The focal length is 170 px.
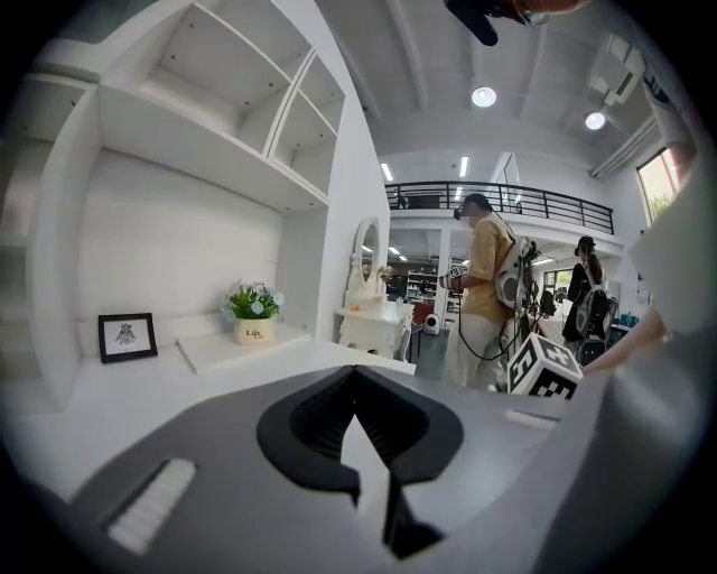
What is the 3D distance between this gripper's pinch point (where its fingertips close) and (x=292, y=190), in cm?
54.9

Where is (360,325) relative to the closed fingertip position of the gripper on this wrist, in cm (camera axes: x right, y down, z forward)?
(2.5, 23.5, 104.3)

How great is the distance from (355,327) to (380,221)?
1432mm

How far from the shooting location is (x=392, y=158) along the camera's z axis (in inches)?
175.62

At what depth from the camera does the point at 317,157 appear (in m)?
0.596

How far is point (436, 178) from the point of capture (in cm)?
433.7

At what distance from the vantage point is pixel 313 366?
413mm

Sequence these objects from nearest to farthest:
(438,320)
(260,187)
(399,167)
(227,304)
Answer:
(227,304) < (260,187) < (438,320) < (399,167)

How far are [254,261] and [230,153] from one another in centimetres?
40.3

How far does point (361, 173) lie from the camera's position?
4.461 ft

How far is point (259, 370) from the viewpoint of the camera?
34.3cm

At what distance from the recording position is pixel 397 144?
410.7 cm

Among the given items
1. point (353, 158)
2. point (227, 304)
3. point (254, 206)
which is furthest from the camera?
point (353, 158)

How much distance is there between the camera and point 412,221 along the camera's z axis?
13.209 feet

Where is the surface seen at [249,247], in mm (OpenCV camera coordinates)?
(-399, -139, 569)

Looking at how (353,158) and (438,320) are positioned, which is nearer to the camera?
(353,158)

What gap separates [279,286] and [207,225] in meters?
0.362

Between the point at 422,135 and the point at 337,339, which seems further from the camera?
the point at 422,135

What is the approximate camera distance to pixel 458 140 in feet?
11.455

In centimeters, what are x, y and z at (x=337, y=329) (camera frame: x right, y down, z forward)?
(-13.7, 35.1, 128.9)

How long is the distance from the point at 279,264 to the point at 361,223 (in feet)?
3.169

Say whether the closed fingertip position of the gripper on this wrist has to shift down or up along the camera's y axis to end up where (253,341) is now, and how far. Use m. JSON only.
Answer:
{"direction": "down", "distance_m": 0.113}

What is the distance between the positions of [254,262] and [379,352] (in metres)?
0.923

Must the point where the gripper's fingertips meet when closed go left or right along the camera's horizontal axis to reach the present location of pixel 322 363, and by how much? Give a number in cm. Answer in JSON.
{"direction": "left", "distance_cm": 9.8}

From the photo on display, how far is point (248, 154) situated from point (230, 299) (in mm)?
371

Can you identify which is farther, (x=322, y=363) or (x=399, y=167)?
(x=399, y=167)

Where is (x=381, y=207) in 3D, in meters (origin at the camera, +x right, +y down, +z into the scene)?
(0.333, -0.974, 2.034)
